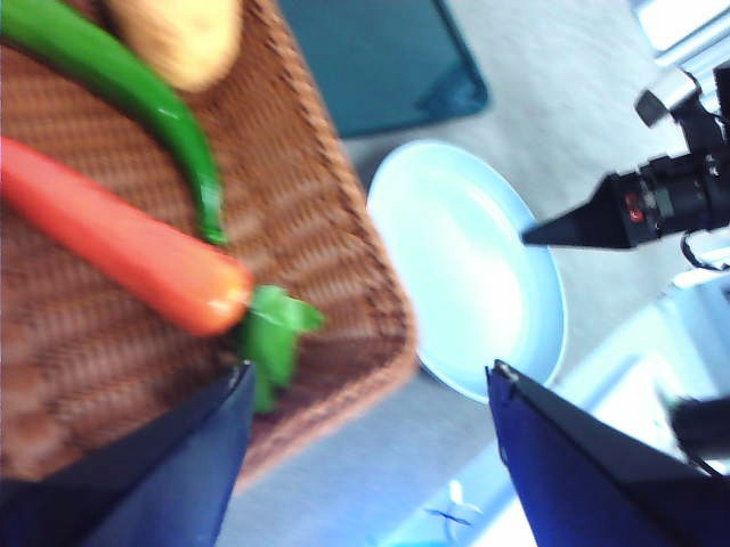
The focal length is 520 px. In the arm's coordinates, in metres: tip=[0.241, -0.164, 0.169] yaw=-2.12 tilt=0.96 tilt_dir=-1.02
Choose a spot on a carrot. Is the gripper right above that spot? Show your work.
Carrot: pixel (114, 244)
Going straight down, the gripper lands at: (196, 452)
Error right in the picture ≈ -0.058 m
Error up in the picture ≈ 0.078 m
Picture right, in the arm's axes = (cos(yaw), sin(yaw)) = (cos(-2.12), sin(-2.12)) = (-0.522, -0.853)
Picture up, in the arm's axes = (-sin(yaw), cos(yaw)) = (0.853, -0.522)
Move = error right * picture right + error up * picture up = -0.058 * (-0.522, -0.853) + 0.078 * (0.853, -0.522) = (0.097, 0.009) m
Goal = tip + move = (0.241, -0.164) + (0.097, 0.009) = (0.338, -0.155) m
Length of the move = sqrt(0.097^2 + 0.009^2) = 0.097 m
Lined up (within 0.02 m)? 0.097 >= 0.02, so no
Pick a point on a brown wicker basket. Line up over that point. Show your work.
Brown wicker basket: pixel (341, 262)
Going straight down, the gripper lands at: (196, 452)
Error right in the picture ≈ 0.054 m
Error up in the picture ≈ 0.101 m
Picture right, in the arm's axes = (cos(yaw), sin(yaw)) = (cos(-2.12), sin(-2.12)) = (-0.522, -0.853)
Picture up, in the arm's axes = (-sin(yaw), cos(yaw)) = (0.853, -0.522)
Move = error right * picture right + error up * picture up = 0.054 * (-0.522, -0.853) + 0.101 * (0.853, -0.522) = (0.058, -0.099) m
Goal = tip + move = (0.241, -0.164) + (0.058, -0.099) = (0.299, -0.263) m
Length of the move = sqrt(0.058^2 + (-0.099)^2) = 0.115 m
Already lined up (within 0.02 m)? 0.115 >= 0.02, so no
